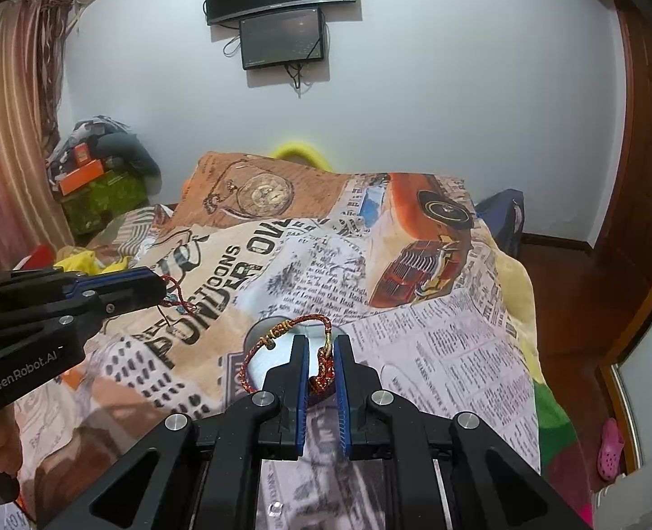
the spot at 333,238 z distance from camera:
39.4 cm
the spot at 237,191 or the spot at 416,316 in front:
The spot at 416,316
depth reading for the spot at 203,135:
132.7 cm
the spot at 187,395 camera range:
21.3 cm
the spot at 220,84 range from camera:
115.7 cm
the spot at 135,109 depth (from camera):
121.5 cm
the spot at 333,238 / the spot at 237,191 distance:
31.6 cm
